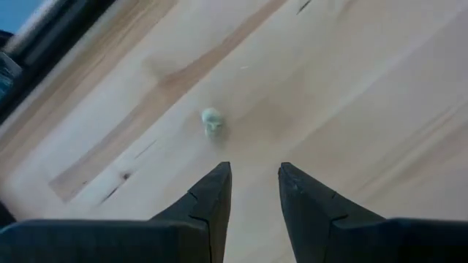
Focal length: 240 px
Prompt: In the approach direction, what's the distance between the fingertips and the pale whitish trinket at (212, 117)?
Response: 0.085 m

